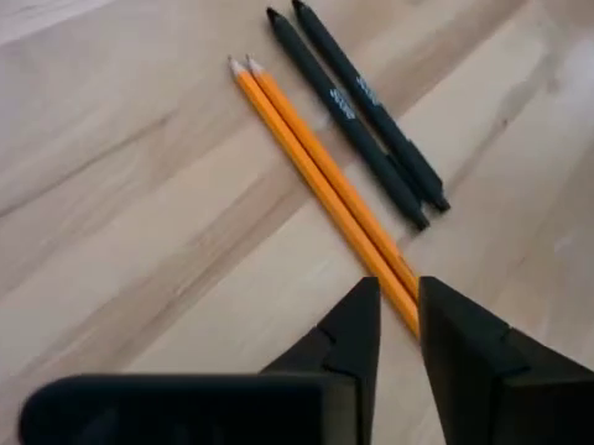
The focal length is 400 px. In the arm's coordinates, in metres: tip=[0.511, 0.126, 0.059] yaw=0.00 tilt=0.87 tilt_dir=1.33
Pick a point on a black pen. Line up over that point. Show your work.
Black pen: at (329, 94)
Spot straight below the gripper: (344, 337)
Offset right in the image ≈ -0.013 m
Offset up in the image ≈ 0.114 m
Image right, in the arm's axes = (cos(yaw), sin(yaw)) = (cos(0.00), sin(0.00)) = (1.000, 0.000)
Image up, in the arm's axes = (-sin(yaw), cos(yaw)) = (0.000, 1.000)
Move = offset right · image right + offset up · image up = -0.013 · (1.000, 0.000) + 0.114 · (0.000, 1.000) = (-0.013, 0.114) m
New position = tip + move = (0.511, 0.126) + (-0.013, 0.114) = (0.498, 0.240) m
Distance to move = √((-0.013)² + 0.114²) = 0.115 m
Lined up to begin with (within 0.02 m)? 0.115 ≥ 0.02, so no
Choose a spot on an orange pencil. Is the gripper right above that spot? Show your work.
Orange pencil: at (284, 106)
Spot straight below the gripper: (344, 337)
Offset right in the image ≈ -0.035 m
Offset up in the image ≈ 0.104 m
Image right, in the arm's axes = (cos(yaw), sin(yaw)) = (cos(0.00), sin(0.00)) = (1.000, 0.000)
Image up, in the arm's axes = (-sin(yaw), cos(yaw)) = (0.000, 1.000)
Move = offset right · image right + offset up · image up = -0.035 · (1.000, 0.000) + 0.104 · (0.000, 1.000) = (-0.035, 0.104) m
New position = tip + move = (0.511, 0.126) + (-0.035, 0.104) = (0.476, 0.230) m
Distance to move = √((-0.035)² + 0.104²) = 0.110 m
Lined up (within 0.02 m)? 0.110 ≥ 0.02, so no
